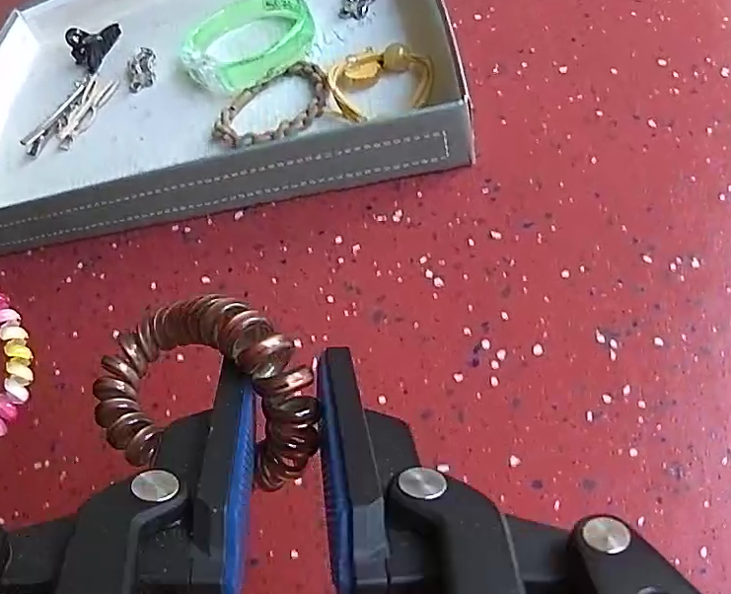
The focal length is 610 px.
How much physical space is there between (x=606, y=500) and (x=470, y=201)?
5.00 inches

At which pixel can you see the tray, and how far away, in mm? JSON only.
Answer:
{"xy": [200, 185], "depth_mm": 244}

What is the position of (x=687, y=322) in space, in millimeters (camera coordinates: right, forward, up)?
(117, 198, -12)

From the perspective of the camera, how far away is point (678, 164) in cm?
22.8

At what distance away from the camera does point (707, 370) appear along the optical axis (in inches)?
7.42

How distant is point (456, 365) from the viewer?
21.1 centimetres

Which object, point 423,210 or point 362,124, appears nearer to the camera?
point 362,124

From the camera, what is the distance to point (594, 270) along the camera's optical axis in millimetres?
216

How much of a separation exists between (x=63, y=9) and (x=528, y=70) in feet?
1.076

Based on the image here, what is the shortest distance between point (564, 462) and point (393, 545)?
0.131m

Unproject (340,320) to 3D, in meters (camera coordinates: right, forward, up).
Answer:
(-0.009, 0.228, -0.009)

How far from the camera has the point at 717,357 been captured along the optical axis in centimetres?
18.9

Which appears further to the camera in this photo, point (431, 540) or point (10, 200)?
point (10, 200)

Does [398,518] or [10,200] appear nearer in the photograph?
[398,518]

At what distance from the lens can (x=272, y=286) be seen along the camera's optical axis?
240mm

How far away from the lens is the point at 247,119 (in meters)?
0.283

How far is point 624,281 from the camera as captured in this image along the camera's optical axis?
0.211 m

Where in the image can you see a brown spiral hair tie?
(190, 333)

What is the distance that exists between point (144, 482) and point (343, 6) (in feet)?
0.955
